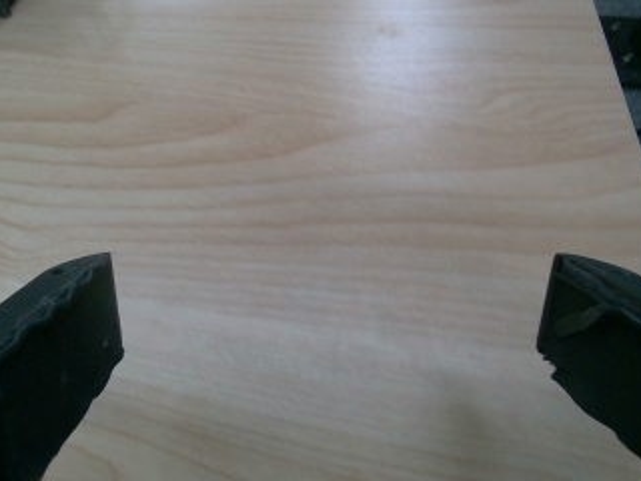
[request] What's the z-distance of the surface at <301, 303> from the camera? Use a full sentence.
[reply] From the viewpoint of this photo, the surface at <301, 303> is 0.133 m away.
[request] How far into the scene is the surface at <547, 263>, counting from the camera? Use a full sentence.
[reply] From the viewpoint of this photo, the surface at <547, 263> is 0.142 m away.
[request] What's the 3D distance the surface at <319, 345> to the surface at <129, 75>? Use a full sentence.
[reply] Taking depth into account, the surface at <319, 345> and the surface at <129, 75> are 0.147 m apart.
[request] Report the depth value at the surface at <319, 345>. Use a full sentence.
[reply] The estimated depth of the surface at <319, 345> from the camera is 0.126 m.
